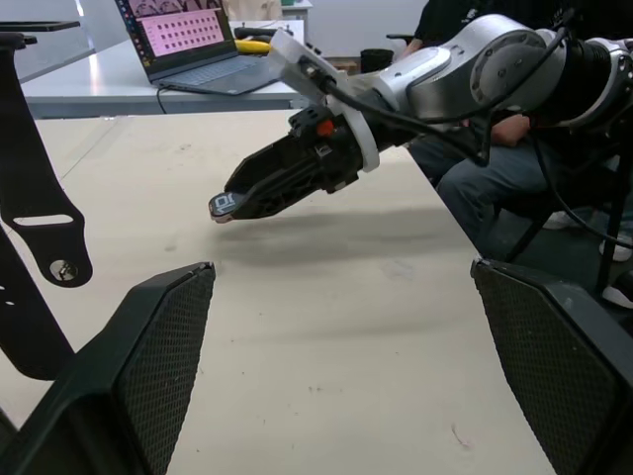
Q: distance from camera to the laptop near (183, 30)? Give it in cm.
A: 89.4
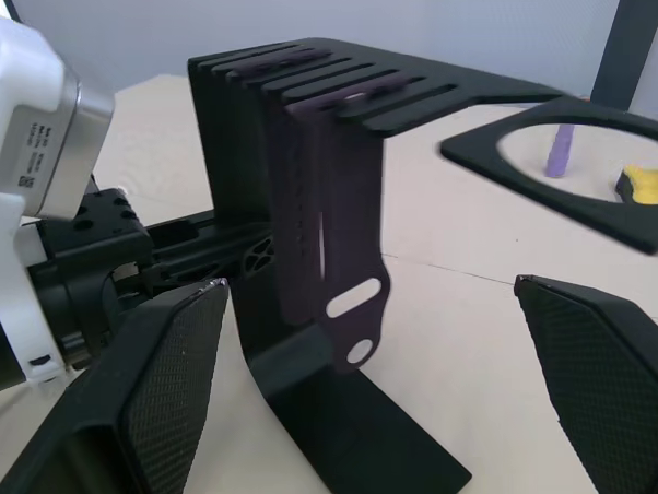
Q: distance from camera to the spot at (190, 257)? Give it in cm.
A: 15.7
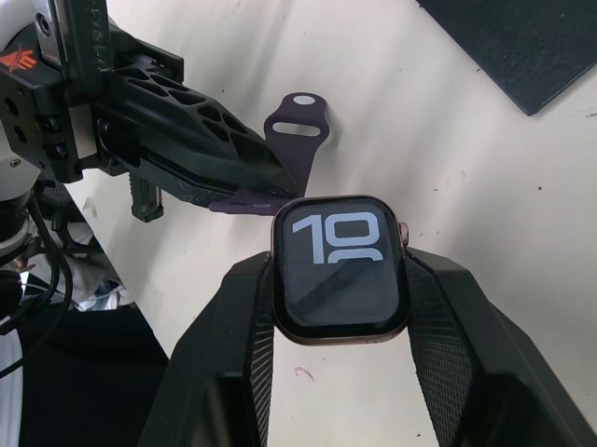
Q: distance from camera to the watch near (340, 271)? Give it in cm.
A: 9.0
